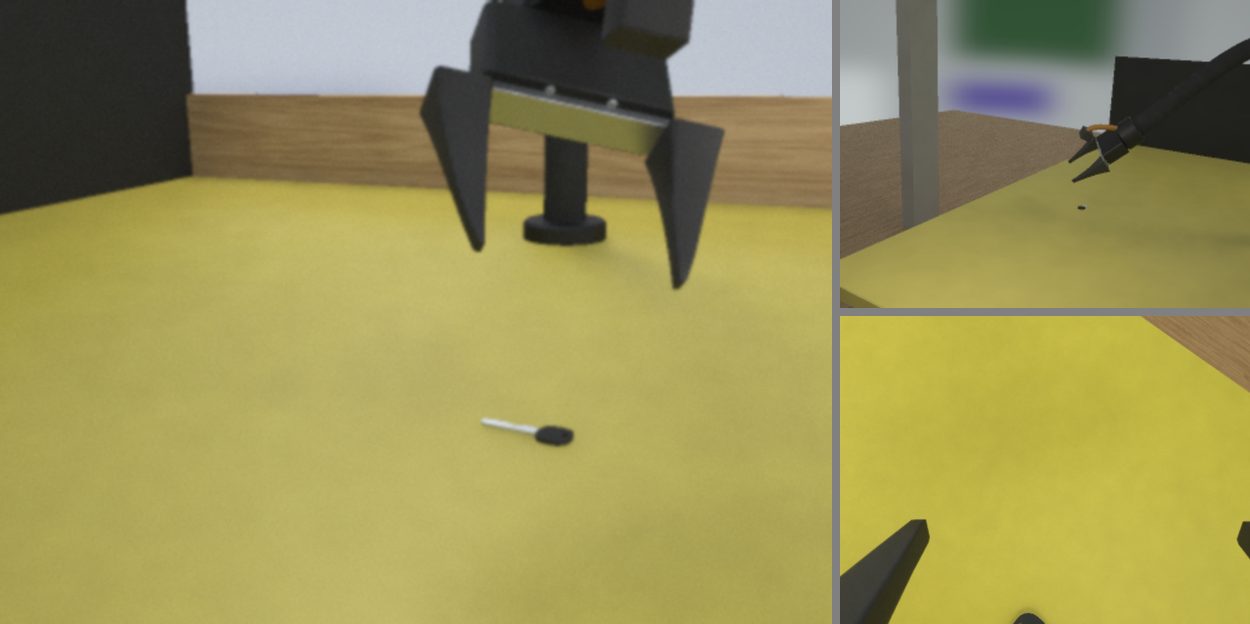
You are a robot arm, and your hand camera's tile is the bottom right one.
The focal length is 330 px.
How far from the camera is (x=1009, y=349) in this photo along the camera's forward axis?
0.822 ft

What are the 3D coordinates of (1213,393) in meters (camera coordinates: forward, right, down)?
(0.280, 0.143, -0.064)

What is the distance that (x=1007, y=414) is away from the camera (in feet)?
0.754

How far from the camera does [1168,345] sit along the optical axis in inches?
11.39

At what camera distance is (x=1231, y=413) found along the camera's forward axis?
0.908ft

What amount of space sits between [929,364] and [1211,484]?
220mm

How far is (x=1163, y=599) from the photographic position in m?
0.206

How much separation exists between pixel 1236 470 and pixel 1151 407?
8.2 centimetres

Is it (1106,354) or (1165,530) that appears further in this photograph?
(1106,354)

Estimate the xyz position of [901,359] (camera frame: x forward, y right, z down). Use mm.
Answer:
(228, -97, -75)

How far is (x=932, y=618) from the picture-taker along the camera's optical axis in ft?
0.575

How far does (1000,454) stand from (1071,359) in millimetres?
100

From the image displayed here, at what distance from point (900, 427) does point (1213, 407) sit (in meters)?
0.241

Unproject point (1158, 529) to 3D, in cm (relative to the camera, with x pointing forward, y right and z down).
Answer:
(22.3, 7.7, 4.0)

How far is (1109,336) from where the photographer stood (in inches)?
10.94

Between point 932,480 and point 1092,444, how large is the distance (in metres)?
0.110

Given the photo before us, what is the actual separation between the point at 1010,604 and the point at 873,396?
15.3cm

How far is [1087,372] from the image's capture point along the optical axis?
0.848ft

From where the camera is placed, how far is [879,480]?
0.642 feet
